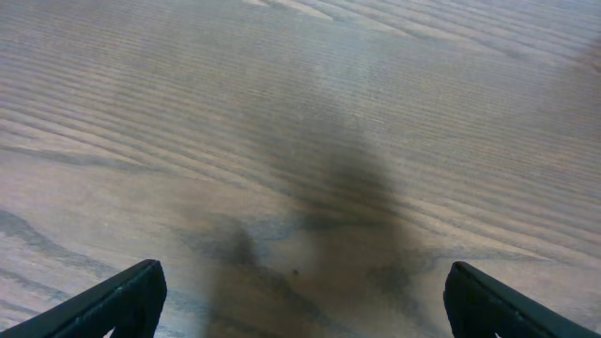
lens-to-pixel x=147, y=23 distance	26cm
proximity winner pixel x=191, y=17 vs pixel x=11, y=124	Pixel x=11, y=124
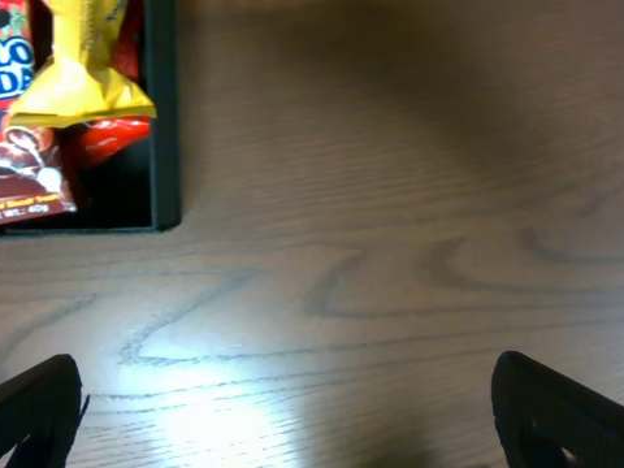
lens-to-pixel x=391, y=287 distance	32cm
